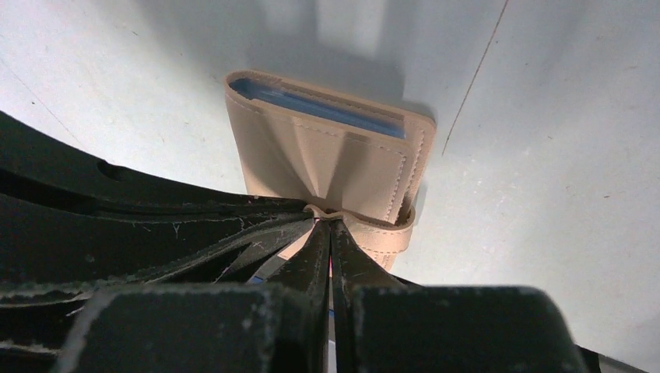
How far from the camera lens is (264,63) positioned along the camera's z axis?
0.115 meters

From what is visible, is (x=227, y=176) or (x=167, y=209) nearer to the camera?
(x=167, y=209)

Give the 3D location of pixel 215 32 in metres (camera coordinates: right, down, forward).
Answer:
(-0.040, -0.053, 0.113)

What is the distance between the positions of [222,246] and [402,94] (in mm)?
72

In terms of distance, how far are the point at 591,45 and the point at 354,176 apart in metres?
0.074

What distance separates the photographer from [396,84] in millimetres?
101

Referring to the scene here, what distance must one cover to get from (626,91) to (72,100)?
0.239 metres

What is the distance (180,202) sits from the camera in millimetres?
103

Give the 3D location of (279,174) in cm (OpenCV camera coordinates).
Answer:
(-2.2, -0.6, 13.7)

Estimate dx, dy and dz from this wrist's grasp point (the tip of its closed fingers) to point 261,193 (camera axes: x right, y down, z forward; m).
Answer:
(-0.032, -0.014, 0.006)

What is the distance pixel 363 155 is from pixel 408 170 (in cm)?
1.6

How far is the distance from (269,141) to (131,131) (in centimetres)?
10.5

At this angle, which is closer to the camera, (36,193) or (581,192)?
(36,193)

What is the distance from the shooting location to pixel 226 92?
0.393ft

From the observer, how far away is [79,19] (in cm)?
13.5

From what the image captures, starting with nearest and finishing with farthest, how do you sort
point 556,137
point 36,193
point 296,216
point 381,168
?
point 36,193 → point 556,137 → point 381,168 → point 296,216

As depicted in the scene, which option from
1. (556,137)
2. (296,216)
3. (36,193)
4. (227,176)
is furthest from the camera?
(227,176)

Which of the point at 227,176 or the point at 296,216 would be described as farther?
the point at 227,176

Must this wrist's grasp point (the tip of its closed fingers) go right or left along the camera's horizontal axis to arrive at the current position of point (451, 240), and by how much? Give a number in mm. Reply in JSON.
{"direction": "right", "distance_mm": 51}

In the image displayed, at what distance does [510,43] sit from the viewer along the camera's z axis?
0.266 ft

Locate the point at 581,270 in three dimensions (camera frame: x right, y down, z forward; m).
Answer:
(0.094, 0.031, 0.125)

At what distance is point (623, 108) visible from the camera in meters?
0.081

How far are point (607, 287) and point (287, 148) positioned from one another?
0.132 m

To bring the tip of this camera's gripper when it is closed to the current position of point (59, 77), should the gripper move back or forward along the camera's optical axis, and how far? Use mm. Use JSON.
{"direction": "forward", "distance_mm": 22}

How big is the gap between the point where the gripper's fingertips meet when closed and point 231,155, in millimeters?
59

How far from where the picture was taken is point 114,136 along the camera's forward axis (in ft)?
0.637

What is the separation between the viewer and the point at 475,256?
0.144m
